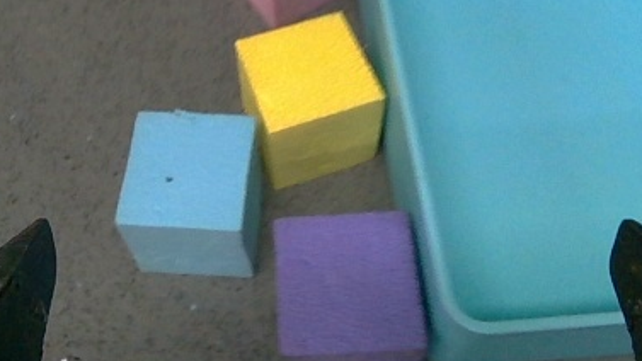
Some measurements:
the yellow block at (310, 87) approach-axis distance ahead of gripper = 21 centimeters
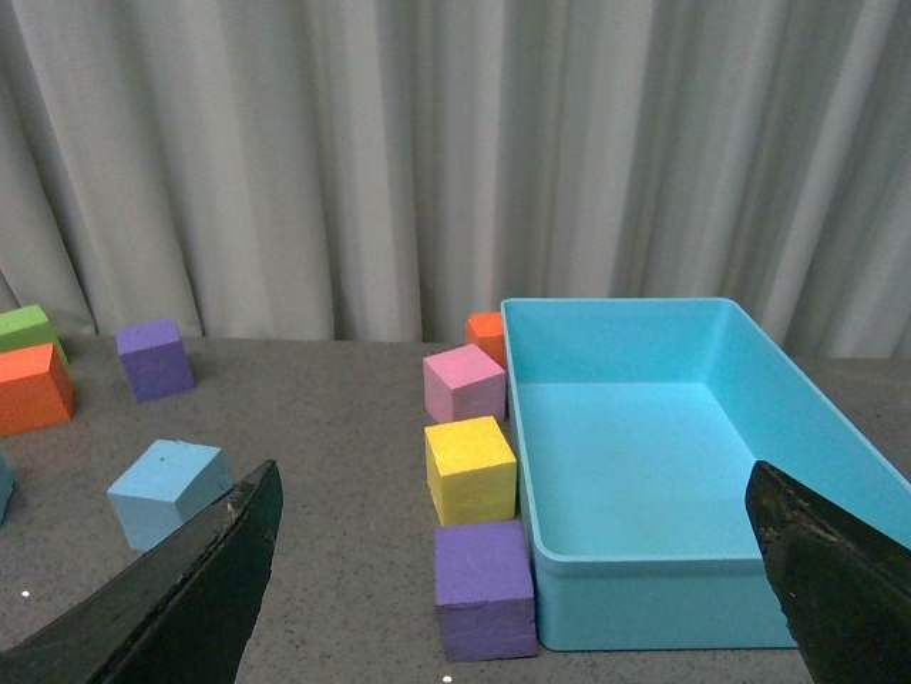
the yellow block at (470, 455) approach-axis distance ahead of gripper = 26 centimeters
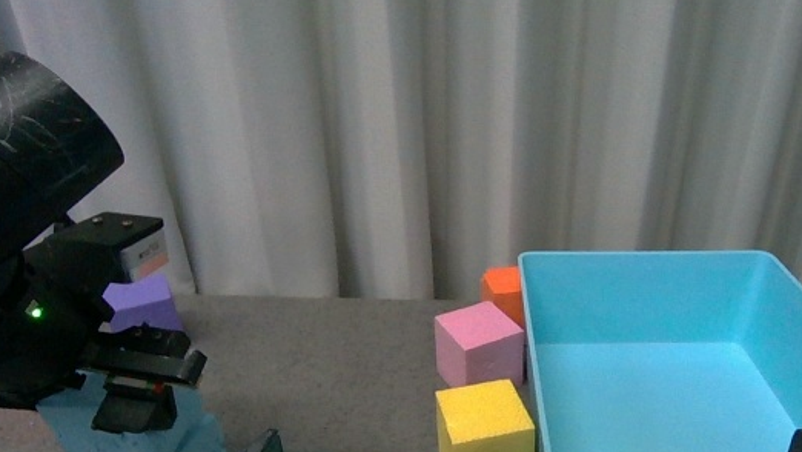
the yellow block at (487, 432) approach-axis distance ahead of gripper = 25 centimeters
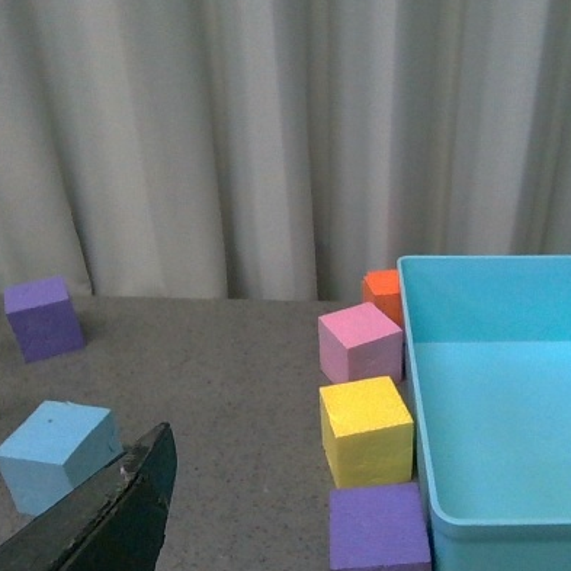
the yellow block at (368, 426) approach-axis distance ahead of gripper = 25 centimeters
